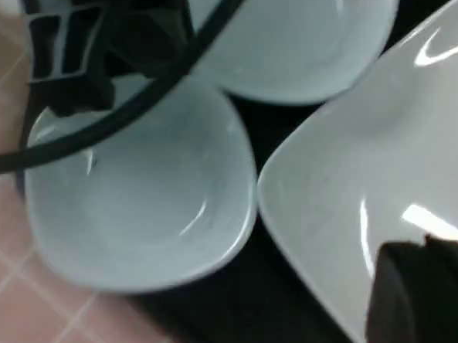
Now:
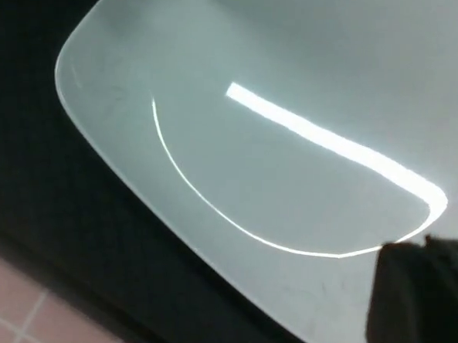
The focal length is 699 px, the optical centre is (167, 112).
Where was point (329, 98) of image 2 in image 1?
out of view
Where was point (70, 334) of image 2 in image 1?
out of view
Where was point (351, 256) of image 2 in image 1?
out of view
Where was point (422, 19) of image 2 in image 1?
out of view
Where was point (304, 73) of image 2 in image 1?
out of view
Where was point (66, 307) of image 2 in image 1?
out of view
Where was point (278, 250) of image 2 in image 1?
out of view
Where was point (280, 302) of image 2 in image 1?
out of view
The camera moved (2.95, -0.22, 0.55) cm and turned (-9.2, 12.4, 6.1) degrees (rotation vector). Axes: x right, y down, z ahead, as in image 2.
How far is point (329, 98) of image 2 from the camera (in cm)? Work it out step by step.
In image 1: out of view, so can't triangulate
Depth: about 39.0 cm
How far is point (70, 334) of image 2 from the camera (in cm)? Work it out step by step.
In image 1: out of view, so can't triangulate
Depth: about 38.1 cm
